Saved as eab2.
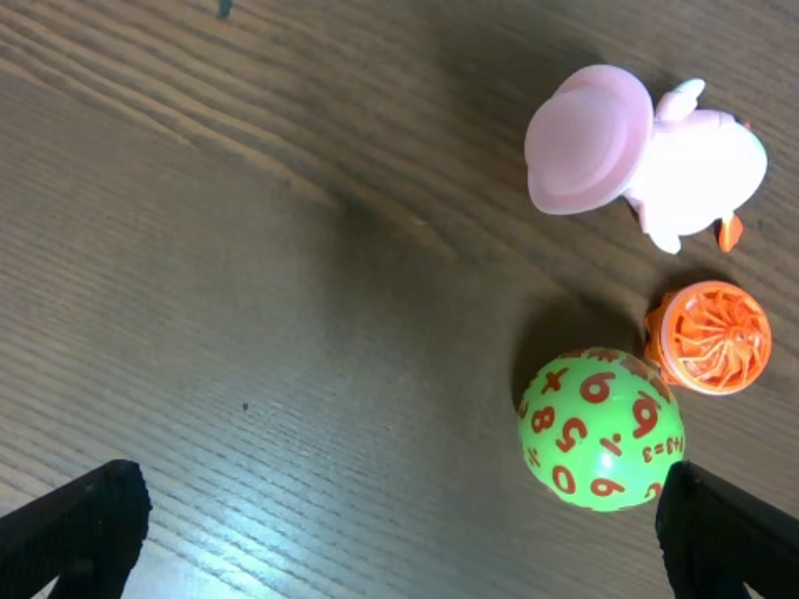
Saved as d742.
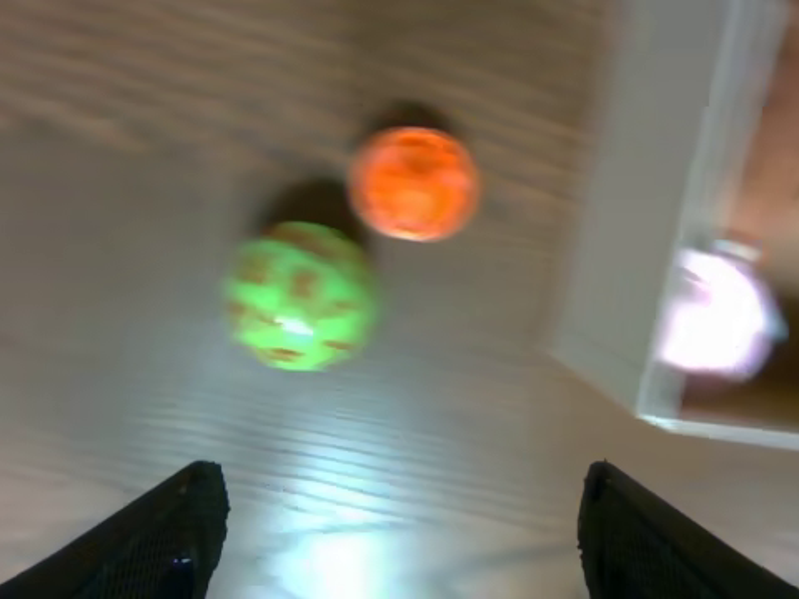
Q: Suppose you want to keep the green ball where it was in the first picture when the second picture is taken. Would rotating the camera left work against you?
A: no
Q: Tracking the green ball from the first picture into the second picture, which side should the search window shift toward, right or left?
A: left
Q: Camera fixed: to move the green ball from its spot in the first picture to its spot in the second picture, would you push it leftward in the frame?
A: yes
